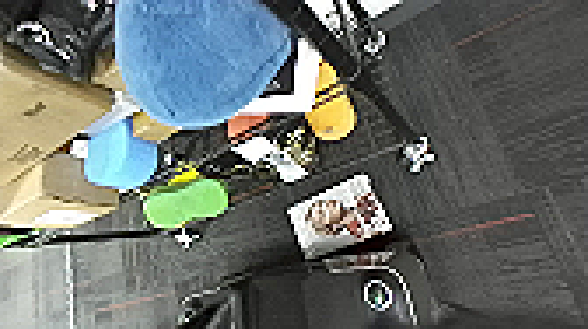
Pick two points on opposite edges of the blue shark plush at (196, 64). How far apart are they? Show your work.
Actual size: about 13.6 cm
Edge pixels: (120, 64), (281, 64)
Apparent size = 281 - 120 = 161 px
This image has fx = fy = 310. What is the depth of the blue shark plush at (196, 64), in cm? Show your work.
Depth = focal length * actual size / apparent size = 310 * 13.6 / 161 = 26.2 cm
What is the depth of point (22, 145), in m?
0.435
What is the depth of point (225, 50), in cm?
24.7
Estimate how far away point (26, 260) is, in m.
1.998
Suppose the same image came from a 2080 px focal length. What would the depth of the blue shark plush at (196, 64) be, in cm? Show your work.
Depth = focal length * actual size / apparent size = 2080 * 13.6 / 161 = 175.7 cm
